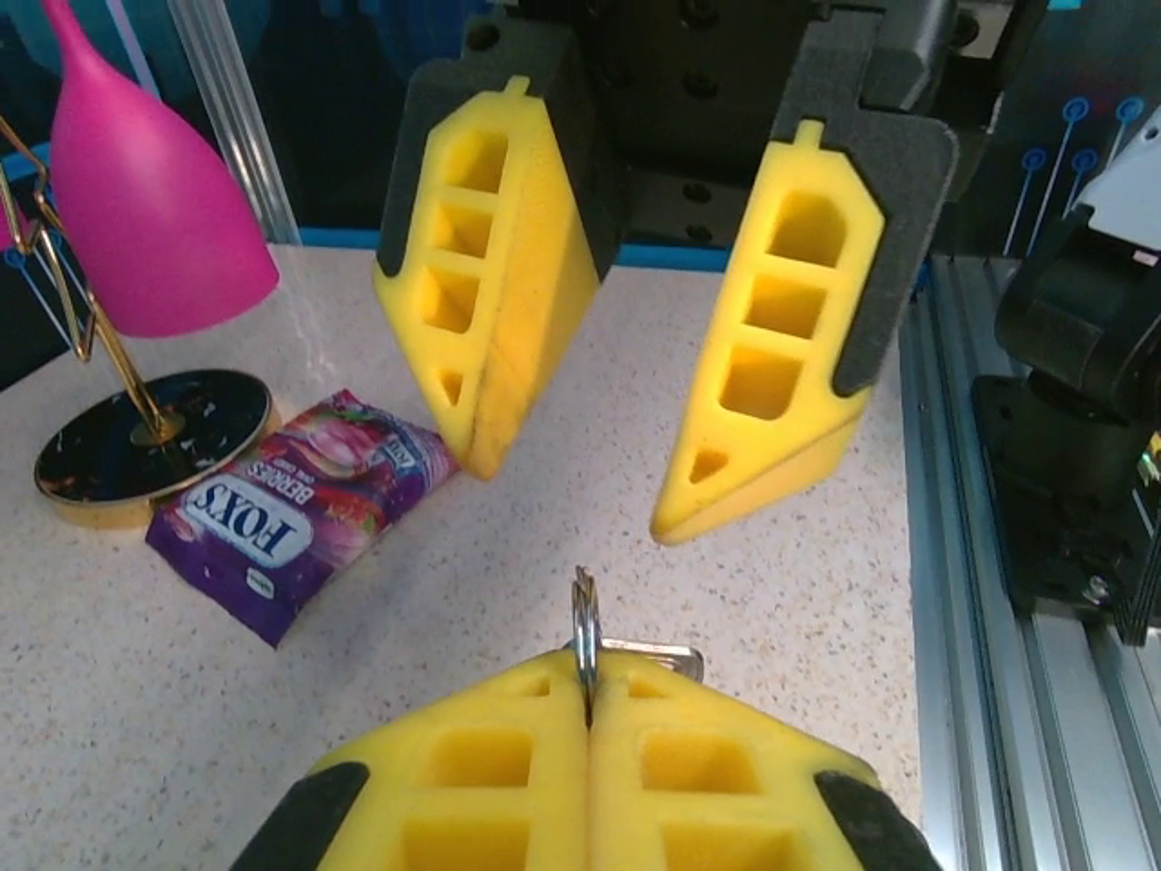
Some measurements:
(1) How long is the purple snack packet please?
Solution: Roughly 150 mm.
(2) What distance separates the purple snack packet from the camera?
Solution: Roughly 390 mm.
